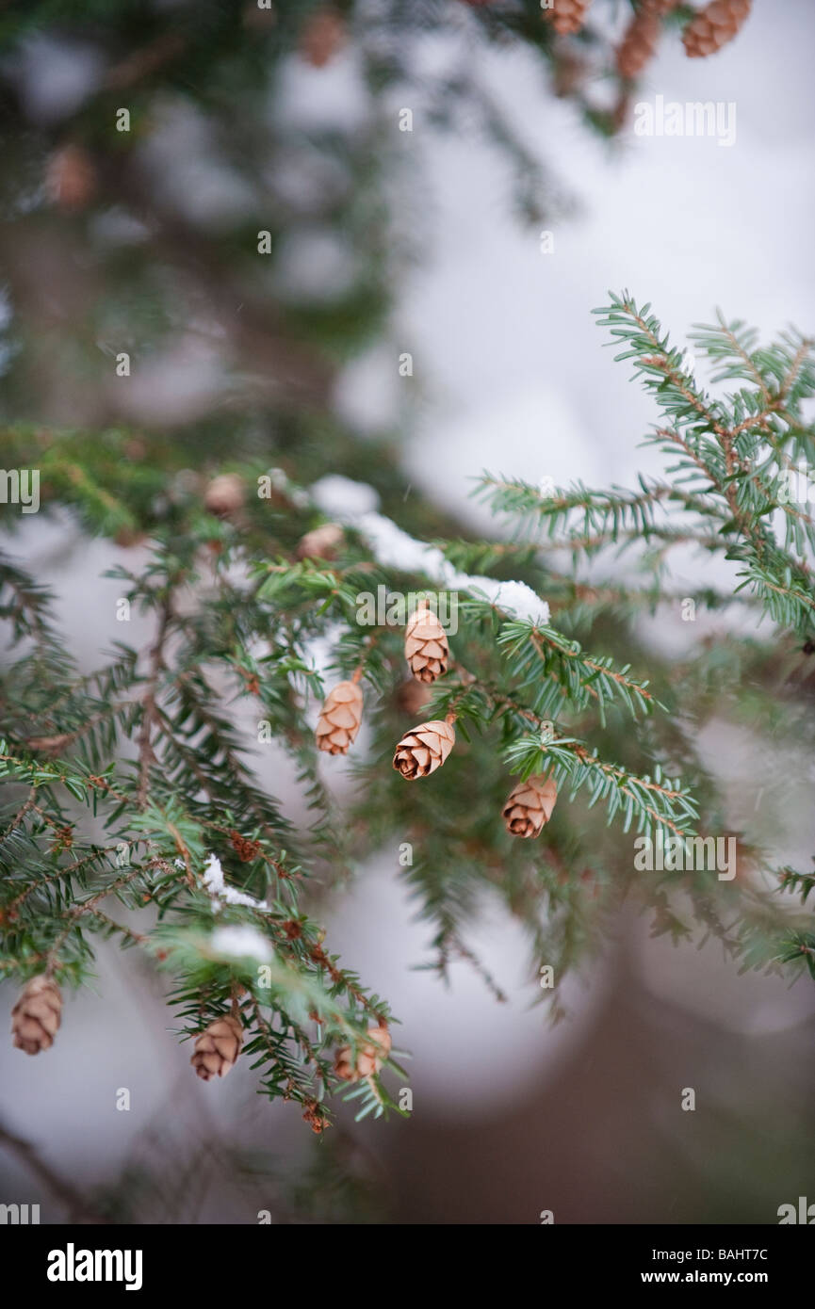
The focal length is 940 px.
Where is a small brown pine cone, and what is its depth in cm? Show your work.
Pixel: (426, 645)
Endpoints: (423, 603), (430, 681)
Span in pixels = √((430 - 423)² + (681 - 603)²) = 78 px
True span ≈ 1.9 cm
Depth = focal length · true span / span in pixels = 940 · 1.9 / 78 = 22.9 cm
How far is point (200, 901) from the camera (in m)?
0.216
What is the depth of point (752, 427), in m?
0.235
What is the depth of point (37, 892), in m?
0.236
